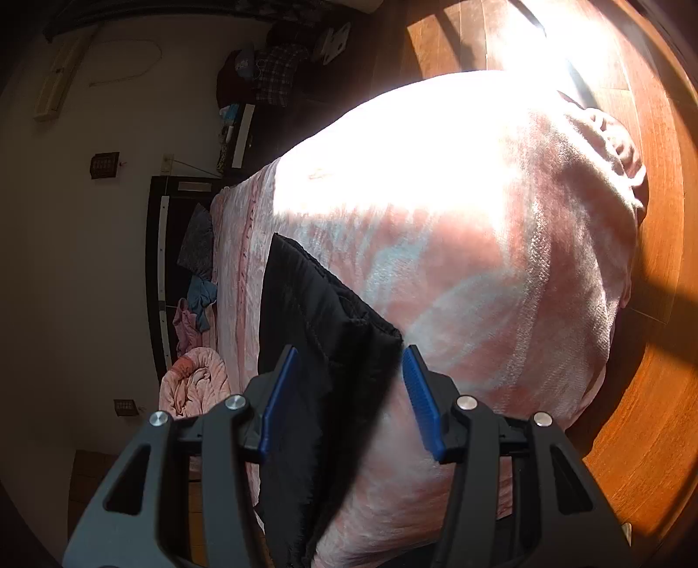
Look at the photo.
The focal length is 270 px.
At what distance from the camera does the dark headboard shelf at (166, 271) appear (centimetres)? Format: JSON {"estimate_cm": 169}
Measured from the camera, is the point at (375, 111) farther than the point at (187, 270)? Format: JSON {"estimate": false}
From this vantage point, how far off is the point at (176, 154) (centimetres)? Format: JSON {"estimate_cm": 151}
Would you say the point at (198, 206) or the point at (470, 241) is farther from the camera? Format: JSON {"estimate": "point at (198, 206)"}
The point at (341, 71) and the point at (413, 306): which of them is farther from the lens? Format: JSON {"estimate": "point at (341, 71)"}
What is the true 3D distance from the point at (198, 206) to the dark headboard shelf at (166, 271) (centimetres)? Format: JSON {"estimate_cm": 56}
